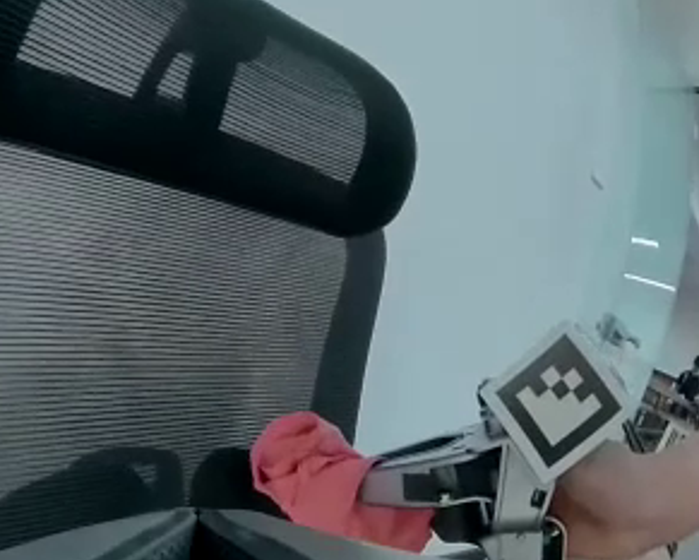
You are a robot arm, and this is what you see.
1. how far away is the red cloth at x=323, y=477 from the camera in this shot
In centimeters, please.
24.7
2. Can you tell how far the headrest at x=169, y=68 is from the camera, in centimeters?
20.6
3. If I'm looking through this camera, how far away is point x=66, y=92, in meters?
0.153
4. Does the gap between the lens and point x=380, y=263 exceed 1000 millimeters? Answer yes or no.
no
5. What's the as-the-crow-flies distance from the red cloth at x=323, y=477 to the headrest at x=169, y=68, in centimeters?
30.5
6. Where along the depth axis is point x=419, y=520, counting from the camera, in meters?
0.249
